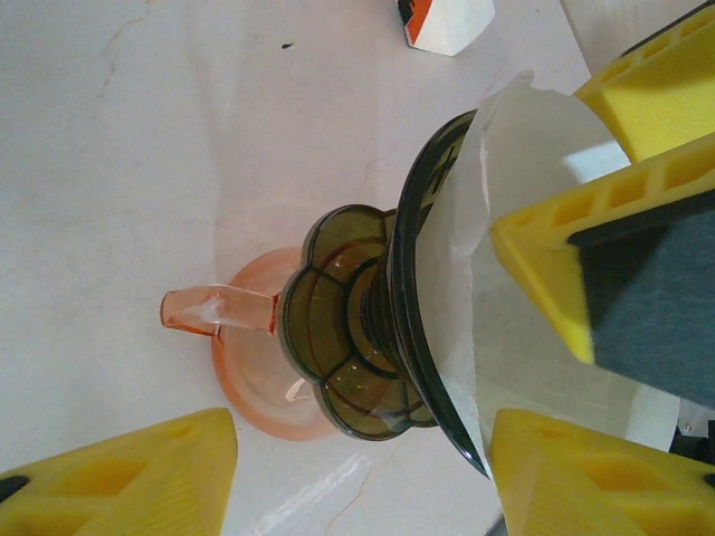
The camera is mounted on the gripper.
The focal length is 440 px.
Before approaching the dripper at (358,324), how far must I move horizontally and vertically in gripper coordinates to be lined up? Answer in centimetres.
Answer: left: 0.2, down: 2.0
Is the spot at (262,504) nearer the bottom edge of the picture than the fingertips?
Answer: yes
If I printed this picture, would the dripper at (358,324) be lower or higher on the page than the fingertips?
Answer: higher
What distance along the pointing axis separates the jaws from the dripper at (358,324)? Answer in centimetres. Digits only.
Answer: 7.3
